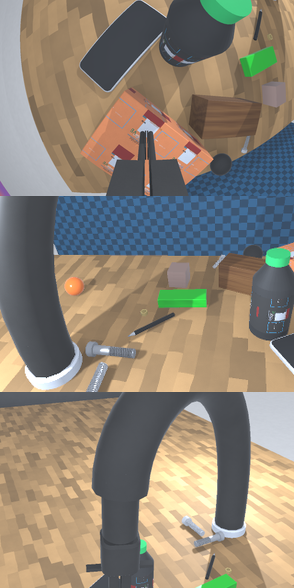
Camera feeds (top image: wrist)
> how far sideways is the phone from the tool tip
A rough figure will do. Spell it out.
Three centimetres left.
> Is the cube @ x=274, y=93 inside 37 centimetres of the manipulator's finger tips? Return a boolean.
True
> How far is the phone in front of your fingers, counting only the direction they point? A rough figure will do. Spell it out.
Seven centimetres.
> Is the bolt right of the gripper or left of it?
Right.
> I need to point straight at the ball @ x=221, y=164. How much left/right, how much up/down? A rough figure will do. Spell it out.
Twelve centimetres right / eight centimetres down.
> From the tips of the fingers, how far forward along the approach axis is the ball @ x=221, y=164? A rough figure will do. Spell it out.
Three centimetres.
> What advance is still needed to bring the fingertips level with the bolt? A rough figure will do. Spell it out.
Six centimetres.
